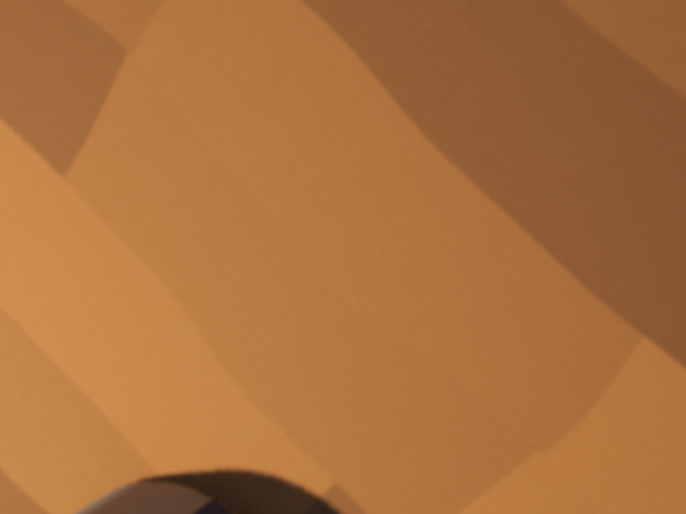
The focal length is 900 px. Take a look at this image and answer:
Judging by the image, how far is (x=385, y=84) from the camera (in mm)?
219

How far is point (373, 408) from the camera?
0.779ft

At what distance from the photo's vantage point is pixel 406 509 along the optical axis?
0.24 metres

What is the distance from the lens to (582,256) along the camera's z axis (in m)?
0.20

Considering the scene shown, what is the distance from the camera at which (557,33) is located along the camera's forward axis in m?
0.20

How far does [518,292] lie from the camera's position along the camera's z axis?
214 millimetres

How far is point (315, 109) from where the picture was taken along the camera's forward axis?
0.23 m
